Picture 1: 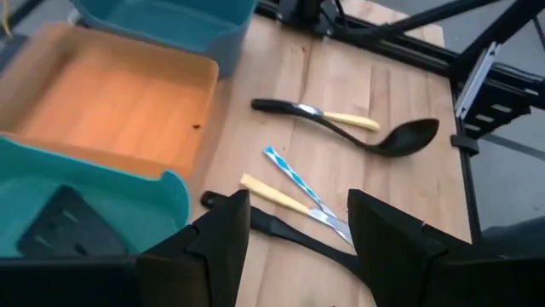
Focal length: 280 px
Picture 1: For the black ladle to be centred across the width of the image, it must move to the left.
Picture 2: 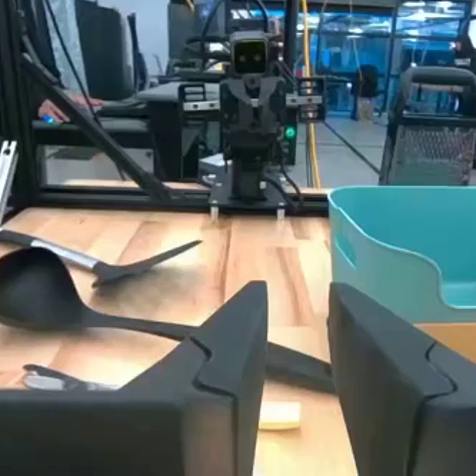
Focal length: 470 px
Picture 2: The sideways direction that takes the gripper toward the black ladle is left.
